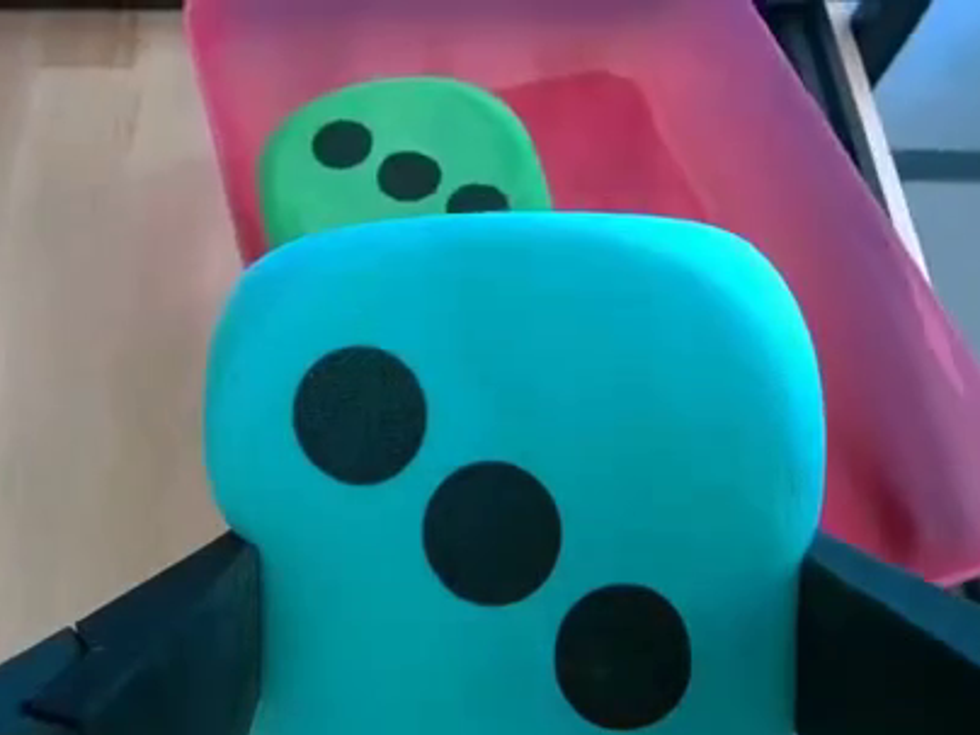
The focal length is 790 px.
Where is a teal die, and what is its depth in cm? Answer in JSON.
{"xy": [513, 515], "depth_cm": 9.3}
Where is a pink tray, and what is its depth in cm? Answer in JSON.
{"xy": [823, 292], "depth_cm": 27.0}
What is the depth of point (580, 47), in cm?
33.6
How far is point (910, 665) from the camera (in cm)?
7.4
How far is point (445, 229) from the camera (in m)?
0.10
